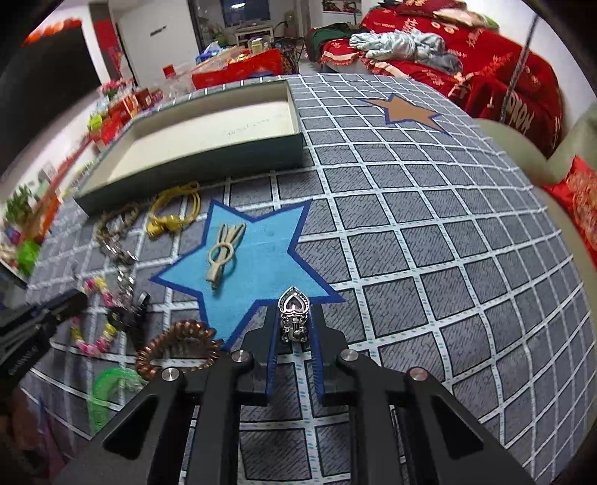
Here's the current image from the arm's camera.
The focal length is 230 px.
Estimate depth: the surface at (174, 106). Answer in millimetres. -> 293
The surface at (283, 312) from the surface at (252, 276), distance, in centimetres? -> 3.6
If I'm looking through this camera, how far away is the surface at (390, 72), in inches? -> 36.5
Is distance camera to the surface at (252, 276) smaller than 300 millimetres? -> Yes
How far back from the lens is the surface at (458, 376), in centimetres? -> 9.9
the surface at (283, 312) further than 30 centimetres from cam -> No
